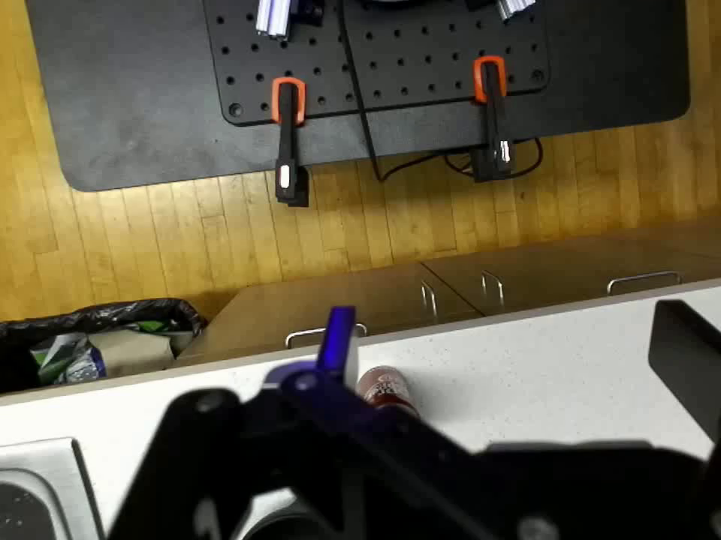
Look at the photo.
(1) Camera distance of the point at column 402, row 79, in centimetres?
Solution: about 49.2 centimetres
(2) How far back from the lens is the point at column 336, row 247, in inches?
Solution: about 55.5 inches
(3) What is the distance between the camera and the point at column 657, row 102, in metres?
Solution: about 0.524 metres
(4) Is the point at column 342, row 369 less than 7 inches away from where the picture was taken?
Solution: yes
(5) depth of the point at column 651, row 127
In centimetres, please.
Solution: about 143.3 centimetres
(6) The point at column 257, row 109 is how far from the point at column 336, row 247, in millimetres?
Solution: about 933 millimetres
